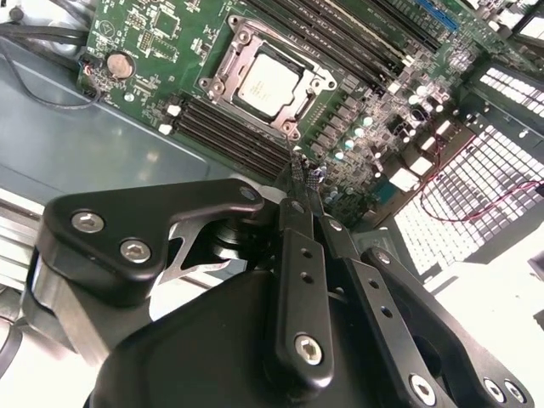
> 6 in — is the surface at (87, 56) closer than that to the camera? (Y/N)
N
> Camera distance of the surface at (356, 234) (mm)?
Approximately 323 mm
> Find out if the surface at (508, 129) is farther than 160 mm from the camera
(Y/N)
Y
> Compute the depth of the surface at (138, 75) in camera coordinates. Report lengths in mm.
Approximately 287 mm
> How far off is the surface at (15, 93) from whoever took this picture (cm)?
Approximately 25.1 cm
